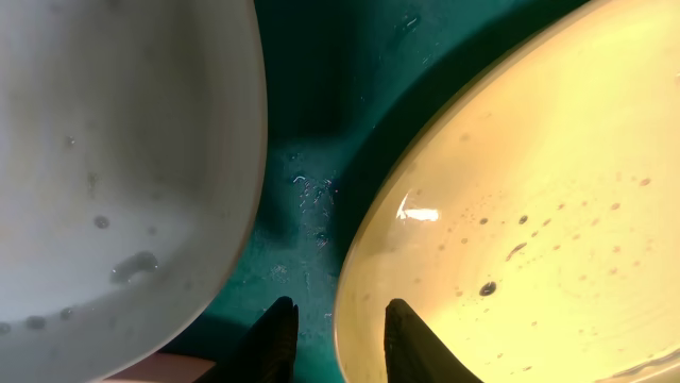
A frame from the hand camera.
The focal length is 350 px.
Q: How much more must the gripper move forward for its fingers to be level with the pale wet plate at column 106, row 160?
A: 0.8 centimetres
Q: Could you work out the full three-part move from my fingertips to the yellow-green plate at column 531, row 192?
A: right 5.5 centimetres, up 2.9 centimetres, forward 1.7 centimetres
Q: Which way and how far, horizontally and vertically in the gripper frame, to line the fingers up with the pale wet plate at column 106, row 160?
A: left 5.7 centimetres, up 4.2 centimetres
